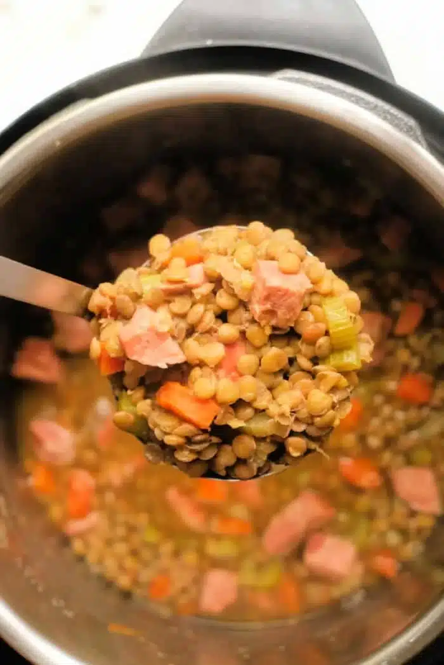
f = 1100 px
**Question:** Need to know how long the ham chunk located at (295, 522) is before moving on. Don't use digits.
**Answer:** One inch.

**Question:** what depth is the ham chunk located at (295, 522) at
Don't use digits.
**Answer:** Sixteen inches.

